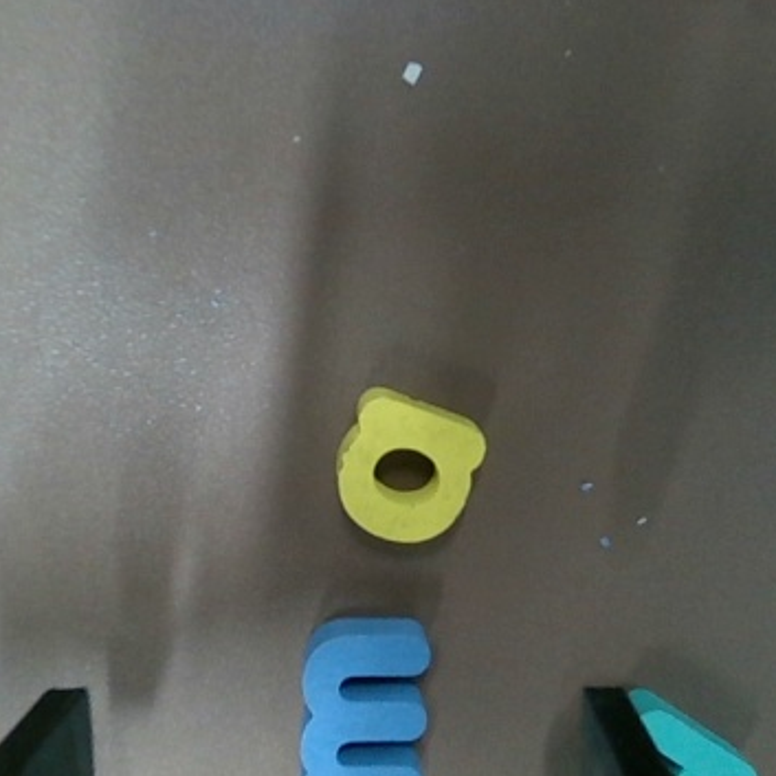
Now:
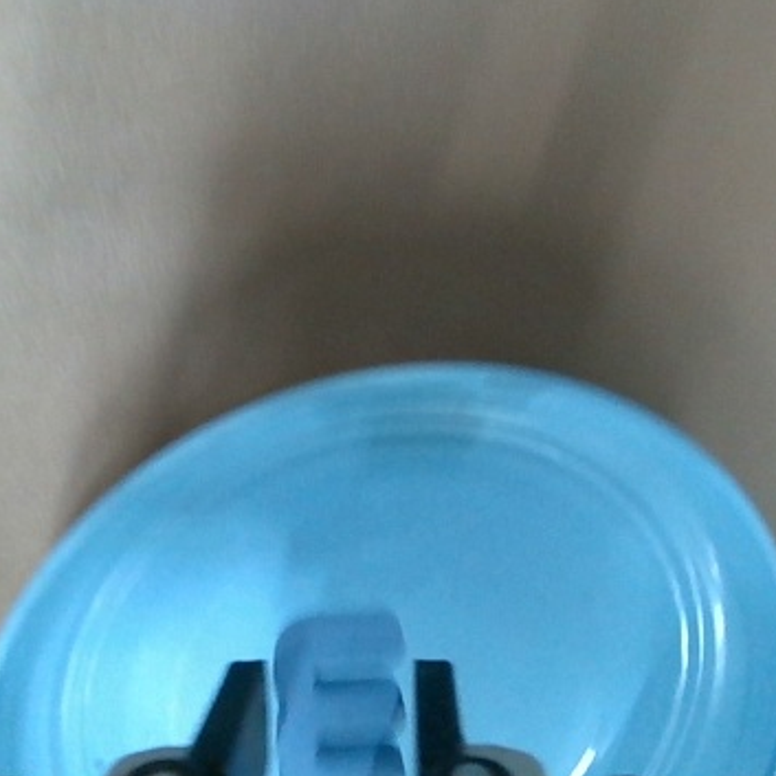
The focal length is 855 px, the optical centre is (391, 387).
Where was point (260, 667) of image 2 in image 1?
on the gripper
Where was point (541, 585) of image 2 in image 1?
out of view
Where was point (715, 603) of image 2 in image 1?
out of view
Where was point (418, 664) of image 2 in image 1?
on the gripper
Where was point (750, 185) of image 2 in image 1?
out of view
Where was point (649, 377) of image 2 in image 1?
out of view
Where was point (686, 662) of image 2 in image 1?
out of view
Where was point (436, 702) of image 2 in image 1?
on the gripper
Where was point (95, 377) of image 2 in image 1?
out of view
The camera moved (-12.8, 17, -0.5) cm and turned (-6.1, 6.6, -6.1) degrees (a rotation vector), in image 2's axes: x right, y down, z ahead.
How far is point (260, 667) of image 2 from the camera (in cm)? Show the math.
In image 1: it moves with the camera, so can't triangulate
Depth ≈ 15.8 cm
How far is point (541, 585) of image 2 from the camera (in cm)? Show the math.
In image 1: out of view, so can't triangulate
Depth ≈ 21.1 cm
